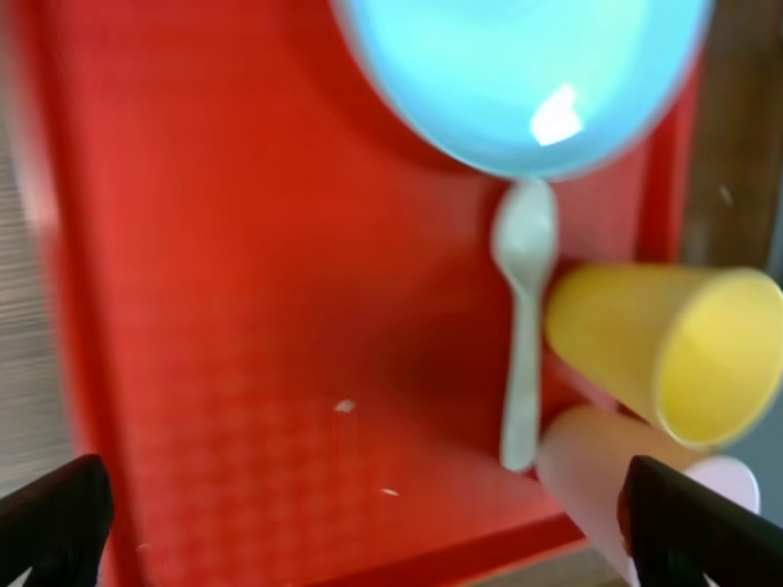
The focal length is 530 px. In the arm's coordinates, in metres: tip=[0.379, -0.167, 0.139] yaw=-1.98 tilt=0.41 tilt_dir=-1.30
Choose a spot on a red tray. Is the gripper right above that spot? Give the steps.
Red tray: pixel (281, 292)
Spot straight below the gripper: (260, 306)
Gap right in the image ≈ 0.010 m
Gap up in the image ≈ 0.005 m
Image right, in the arm's axes = (cos(yaw), sin(yaw)) = (cos(-1.98), sin(-1.98)) = (-0.398, -0.917)
Image up, in the arm's axes = (-sin(yaw), cos(yaw)) = (0.917, -0.398)
Move = gap right × image right + gap up × image up = 0.010 × (-0.398, -0.917) + 0.005 × (0.917, -0.398) = (0.001, -0.011) m
Goal = tip + move = (0.379, -0.167) + (0.001, -0.011) = (0.380, -0.178) m
Distance to move = √(0.001² + (-0.011)²) = 0.011 m
Lined up (within 0.02 m)? 0.011 < 0.02, so yes
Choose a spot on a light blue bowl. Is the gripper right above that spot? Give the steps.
Light blue bowl: pixel (530, 82)
Spot straight below the gripper: (260, 306)
Gap right in the image ≈ 0.128 m
Gap up in the image ≈ 0.101 m
Image right, in the arm's axes = (cos(yaw), sin(yaw)) = (cos(-1.98), sin(-1.98)) = (-0.398, -0.917)
Image up, in the arm's axes = (-sin(yaw), cos(yaw)) = (0.917, -0.398)
Move = gap right × image right + gap up × image up = 0.128 × (-0.398, -0.917) + 0.101 × (0.917, -0.398) = (0.042, -0.158) m
Goal = tip + move = (0.379, -0.167) + (0.042, -0.158) = (0.421, -0.325) m
Distance to move = √(0.042² + (-0.158)²) = 0.163 m
Lined up (within 0.02 m)? 0.163 ≥ 0.02, so no
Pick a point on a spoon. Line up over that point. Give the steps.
Spoon: pixel (524, 247)
Spot straight below the gripper: (260, 306)
Gap right in the image ≈ 0.128 m
Gap up in the image ≈ 0.024 m
Image right, in the arm's axes = (cos(yaw), sin(yaw)) = (cos(-1.98), sin(-1.98)) = (-0.398, -0.917)
Image up, in the arm's axes = (-sin(yaw), cos(yaw)) = (0.917, -0.398)
Move = gap right × image right + gap up × image up = 0.128 × (-0.398, -0.917) + 0.024 × (0.917, -0.398) = (-0.029, -0.127) m
Goal = tip + move = (0.379, -0.167) + (-0.029, -0.127) = (0.350, -0.294) m
Distance to move = √((-0.029)² + (-0.127)²) = 0.130 m
Lined up before the move (within 0.02 m)? 0.130 ≥ 0.02, so no
